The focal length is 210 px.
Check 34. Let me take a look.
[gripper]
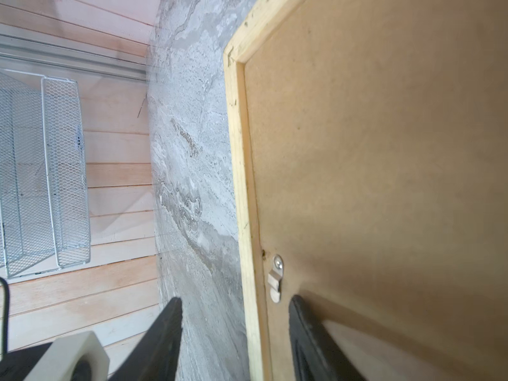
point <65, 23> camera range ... 35.0 cm
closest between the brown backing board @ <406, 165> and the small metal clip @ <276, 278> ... The brown backing board
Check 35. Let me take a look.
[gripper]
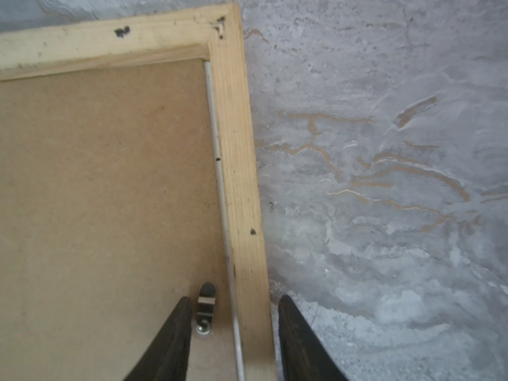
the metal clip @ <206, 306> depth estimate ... 9.7 cm
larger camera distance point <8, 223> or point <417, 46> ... Point <417, 46>
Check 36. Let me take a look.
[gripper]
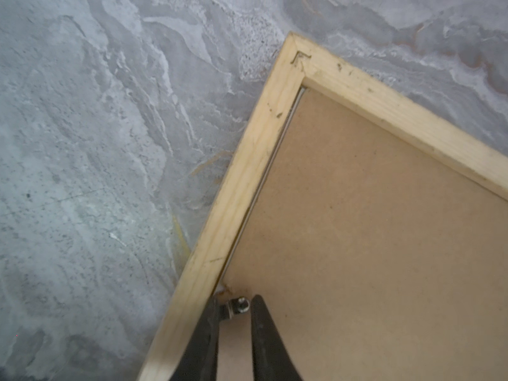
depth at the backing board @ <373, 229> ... 11.3 cm
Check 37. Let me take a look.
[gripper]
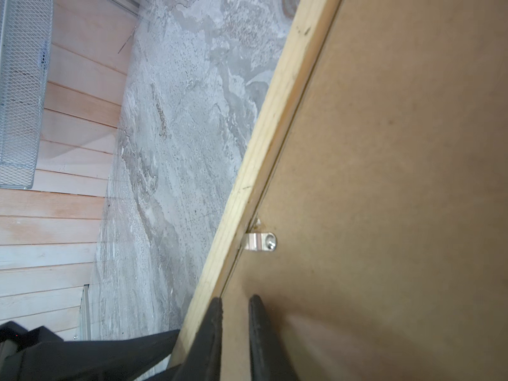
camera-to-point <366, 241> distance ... 6.6 cm
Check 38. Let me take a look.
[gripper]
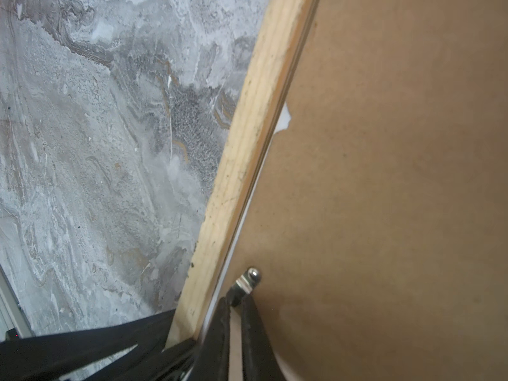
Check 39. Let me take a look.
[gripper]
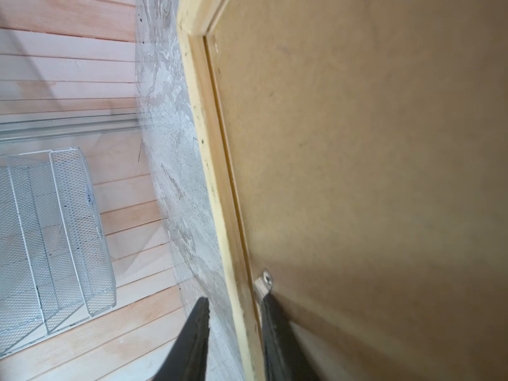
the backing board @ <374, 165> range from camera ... 5.0 cm
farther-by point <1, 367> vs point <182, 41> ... 32.7 cm
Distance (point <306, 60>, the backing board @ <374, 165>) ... 3.0 cm
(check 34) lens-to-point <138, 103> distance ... 52.1 cm
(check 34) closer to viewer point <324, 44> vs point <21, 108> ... Point <324, 44>
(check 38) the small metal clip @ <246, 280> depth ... 10.3 cm
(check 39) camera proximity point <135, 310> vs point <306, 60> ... Point <306, 60>
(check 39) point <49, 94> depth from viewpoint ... 37.1 cm
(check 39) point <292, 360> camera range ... 6.2 cm
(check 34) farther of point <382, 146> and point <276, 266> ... Point <276, 266>
